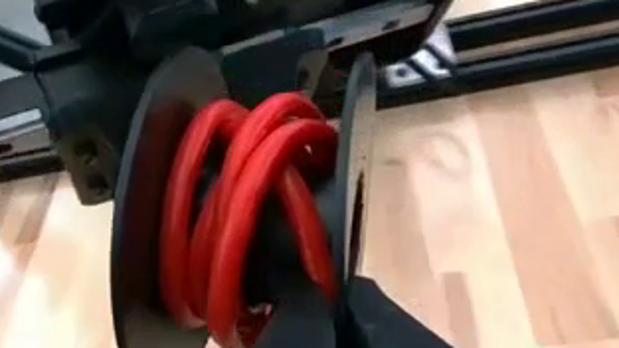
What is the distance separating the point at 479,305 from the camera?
38.1cm

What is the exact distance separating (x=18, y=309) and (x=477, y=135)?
36.4 cm

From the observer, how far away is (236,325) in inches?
4.27

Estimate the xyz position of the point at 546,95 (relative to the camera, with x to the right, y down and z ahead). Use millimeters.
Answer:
(176, -58, 490)

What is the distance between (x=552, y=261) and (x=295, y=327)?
343 mm

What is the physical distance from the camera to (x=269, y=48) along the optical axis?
0.557ft

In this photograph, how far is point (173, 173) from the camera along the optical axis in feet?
0.372

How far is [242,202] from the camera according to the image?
4.21 inches

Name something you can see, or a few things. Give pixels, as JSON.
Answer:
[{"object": "cord", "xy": [254, 212]}]

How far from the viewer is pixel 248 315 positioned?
11.1 cm

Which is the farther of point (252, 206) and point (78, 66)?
point (78, 66)

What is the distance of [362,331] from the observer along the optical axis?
0.272 feet

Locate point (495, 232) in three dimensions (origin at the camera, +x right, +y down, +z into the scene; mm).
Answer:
(118, 38, 415)

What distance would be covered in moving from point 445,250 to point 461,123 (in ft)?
0.391

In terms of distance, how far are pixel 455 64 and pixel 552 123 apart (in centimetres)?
8.7

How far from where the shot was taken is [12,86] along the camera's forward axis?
0.561 ft

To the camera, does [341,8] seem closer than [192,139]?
No
